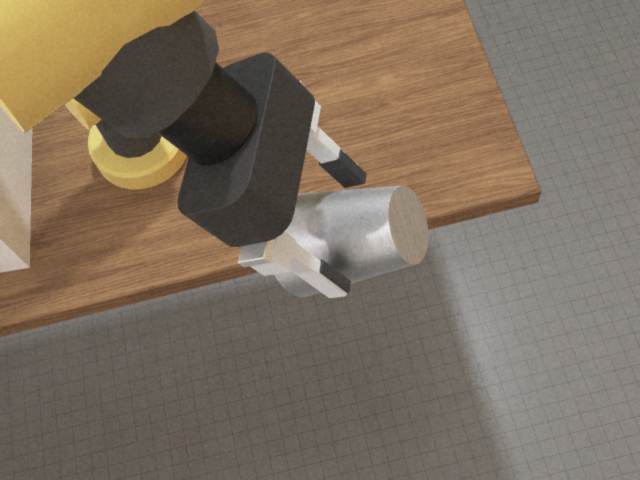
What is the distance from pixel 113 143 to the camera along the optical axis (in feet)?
3.002

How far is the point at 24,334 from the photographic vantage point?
183.2 cm

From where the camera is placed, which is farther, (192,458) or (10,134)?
(192,458)

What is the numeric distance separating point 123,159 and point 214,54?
593 millimetres

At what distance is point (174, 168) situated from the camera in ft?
3.124

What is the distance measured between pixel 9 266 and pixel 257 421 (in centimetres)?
87.9

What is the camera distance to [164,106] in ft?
1.188

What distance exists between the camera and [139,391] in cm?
174.8

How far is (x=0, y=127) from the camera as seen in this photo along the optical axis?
91.3cm

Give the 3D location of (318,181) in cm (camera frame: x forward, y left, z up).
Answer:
(94.0, 0.2, 6.8)

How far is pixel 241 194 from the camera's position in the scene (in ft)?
1.284

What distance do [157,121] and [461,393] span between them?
141.2 cm

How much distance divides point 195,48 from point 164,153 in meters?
0.587

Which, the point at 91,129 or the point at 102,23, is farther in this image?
the point at 91,129

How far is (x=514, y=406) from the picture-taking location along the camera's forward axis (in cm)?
165.7

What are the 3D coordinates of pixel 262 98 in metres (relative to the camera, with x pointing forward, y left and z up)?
(0.417, 0.030, 0.073)
